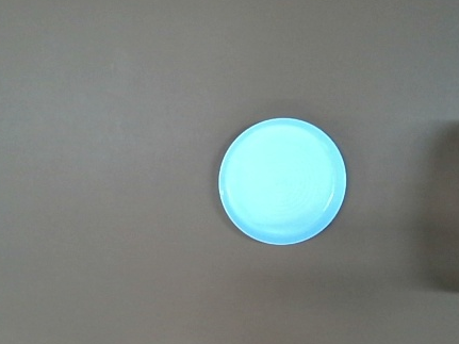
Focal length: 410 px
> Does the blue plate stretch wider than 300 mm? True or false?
false
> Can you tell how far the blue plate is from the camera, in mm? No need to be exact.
611 mm
